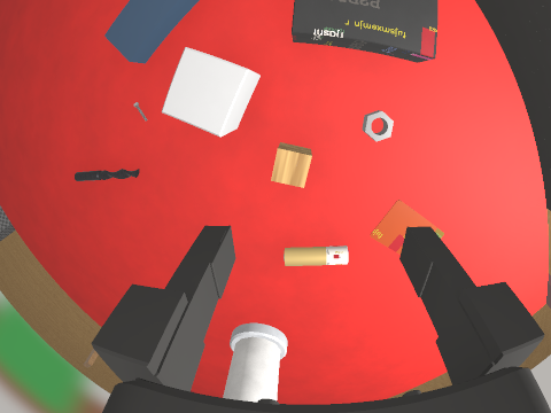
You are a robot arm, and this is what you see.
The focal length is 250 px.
Which direction and how far sideways to align the fingertips with the cube seen at (292, 164)? [m] -> left: 0.019
What lateral correction lines the TCP up with the block seen at (146, 26)? [m] -> left: 0.154
How big is the sideways gap from the hand to the card, and which way? [m] -> right: 0.099
How far does the TCP still need to travel forward to reach the level of the drill bit? [m] Leave out the unit. -> 0.117
